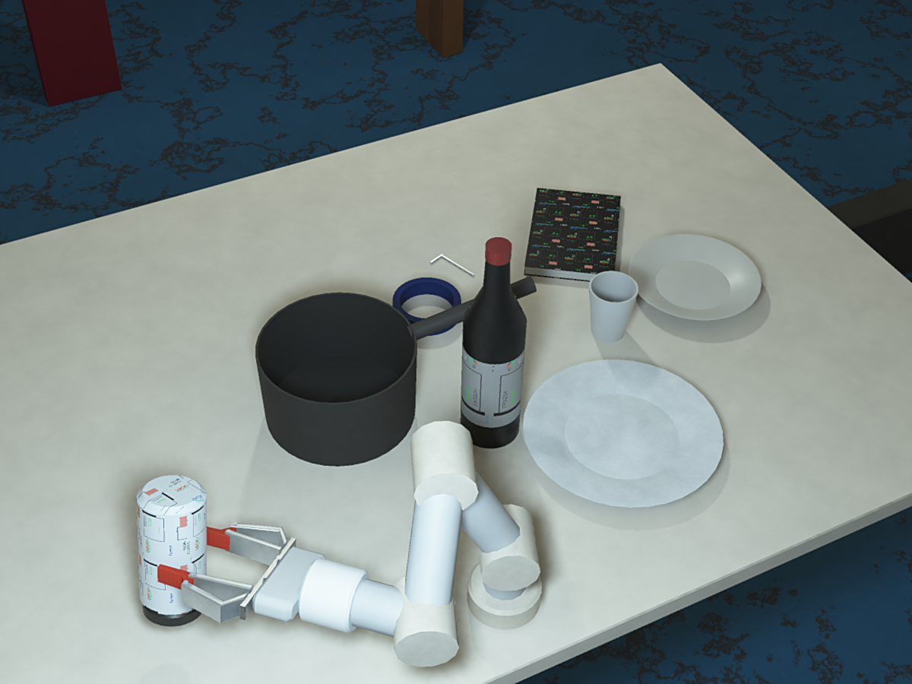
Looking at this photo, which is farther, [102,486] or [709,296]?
[709,296]

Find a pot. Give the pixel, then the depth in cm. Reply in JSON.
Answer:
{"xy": [345, 368], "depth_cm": 172.8}

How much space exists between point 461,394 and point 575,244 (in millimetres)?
399

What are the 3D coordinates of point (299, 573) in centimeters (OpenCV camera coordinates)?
(-16.1, 23.7, 132.6)

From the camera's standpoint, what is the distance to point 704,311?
1813 millimetres

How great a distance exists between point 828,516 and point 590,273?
499mm

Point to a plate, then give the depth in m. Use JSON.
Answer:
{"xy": [695, 277], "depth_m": 1.874}

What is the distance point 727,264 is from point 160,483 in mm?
928

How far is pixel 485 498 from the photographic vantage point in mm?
1320

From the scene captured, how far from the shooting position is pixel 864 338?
5.876 ft

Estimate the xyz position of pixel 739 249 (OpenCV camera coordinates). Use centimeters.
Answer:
(42.3, -13.8, 192.6)

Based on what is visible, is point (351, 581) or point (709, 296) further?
point (709, 296)

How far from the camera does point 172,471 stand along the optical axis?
5.246ft

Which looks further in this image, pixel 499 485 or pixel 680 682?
pixel 680 682

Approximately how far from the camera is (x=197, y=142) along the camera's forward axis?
317.1 centimetres

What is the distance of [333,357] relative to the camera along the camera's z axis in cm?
174.2

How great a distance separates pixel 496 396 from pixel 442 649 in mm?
383

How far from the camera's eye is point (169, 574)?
1317 millimetres

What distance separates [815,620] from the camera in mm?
2195
